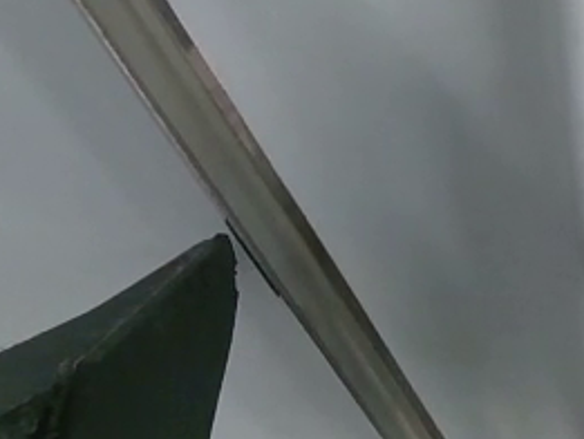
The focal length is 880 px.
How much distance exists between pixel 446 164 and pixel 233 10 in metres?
0.042

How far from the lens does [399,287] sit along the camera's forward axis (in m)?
0.156

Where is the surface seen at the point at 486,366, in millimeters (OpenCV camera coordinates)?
(36, 27, 161)

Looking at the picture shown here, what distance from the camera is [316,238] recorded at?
154mm

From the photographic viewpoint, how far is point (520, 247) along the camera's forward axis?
0.148 metres

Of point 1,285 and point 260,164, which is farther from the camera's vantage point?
point 1,285

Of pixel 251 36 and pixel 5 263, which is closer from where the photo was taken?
pixel 251 36

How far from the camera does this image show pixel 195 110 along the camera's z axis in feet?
0.483

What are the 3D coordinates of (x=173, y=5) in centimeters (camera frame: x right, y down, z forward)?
(-1.8, -3.4, 14.0)

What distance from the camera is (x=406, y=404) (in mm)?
167

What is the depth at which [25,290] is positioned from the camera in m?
0.171

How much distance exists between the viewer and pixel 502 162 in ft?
0.464

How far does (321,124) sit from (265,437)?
6.7 centimetres

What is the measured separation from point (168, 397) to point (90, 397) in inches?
0.99

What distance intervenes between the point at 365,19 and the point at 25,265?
0.078 meters

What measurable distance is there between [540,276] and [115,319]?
74mm

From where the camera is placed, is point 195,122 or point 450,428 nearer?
point 195,122

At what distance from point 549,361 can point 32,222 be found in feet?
0.314

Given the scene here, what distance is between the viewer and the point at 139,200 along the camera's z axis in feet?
0.516

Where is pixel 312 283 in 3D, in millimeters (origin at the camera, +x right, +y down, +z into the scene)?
(4, 11, 159)

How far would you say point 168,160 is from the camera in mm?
153
